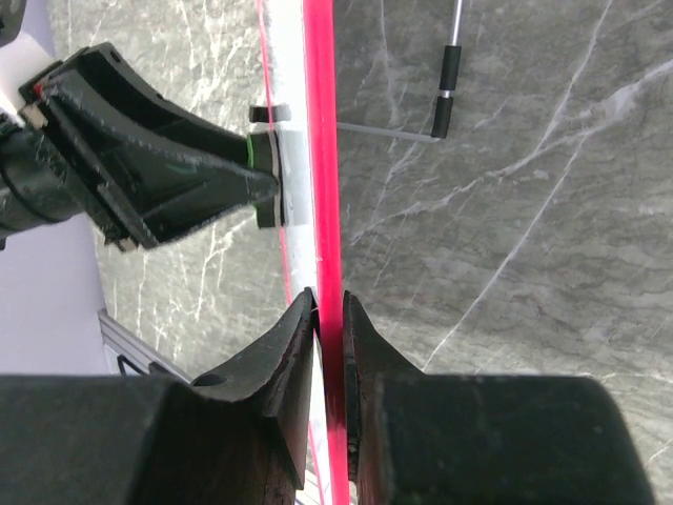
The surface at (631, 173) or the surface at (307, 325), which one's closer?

surface at (307, 325)

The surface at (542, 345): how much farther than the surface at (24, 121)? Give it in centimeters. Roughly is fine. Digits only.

9

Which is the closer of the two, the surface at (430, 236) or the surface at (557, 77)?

surface at (557, 77)

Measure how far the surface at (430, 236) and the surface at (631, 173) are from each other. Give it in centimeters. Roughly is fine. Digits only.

13

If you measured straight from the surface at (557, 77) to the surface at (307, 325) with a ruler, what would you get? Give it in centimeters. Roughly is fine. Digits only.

21

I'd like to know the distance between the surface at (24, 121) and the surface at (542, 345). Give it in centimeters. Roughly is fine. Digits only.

33

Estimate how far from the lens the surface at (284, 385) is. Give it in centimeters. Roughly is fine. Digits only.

8

